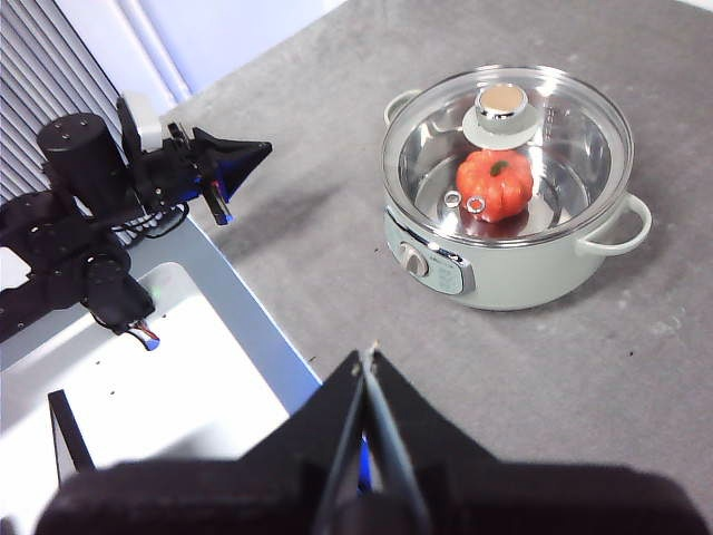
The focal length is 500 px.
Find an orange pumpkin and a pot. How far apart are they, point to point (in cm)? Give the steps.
Orange pumpkin: pixel (494, 178), depth ~ 52.0 cm
Pot: pixel (520, 261), depth ~ 44.9 cm
Offset across the image ~ 8.6 cm
Depth offset = 52.0 - 44.9 = 7.1 cm
Total distance = sqrt(offset across the image**2 + depth offset**2) = sqrt(8.6**2 + 7.1**2) = 11.2 cm
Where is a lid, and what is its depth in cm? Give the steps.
Pixel: (526, 133)
Edges: (383, 156), (632, 156)
Apparent size = 632 - 383 = 249 px
Real size ~ 23.7 cm
Depth = focal length * real size / apparent size = 500 * 23.7 / 249 = 47.6 cm
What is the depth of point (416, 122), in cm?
56.2
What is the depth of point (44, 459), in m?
0.55
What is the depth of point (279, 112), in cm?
80.2
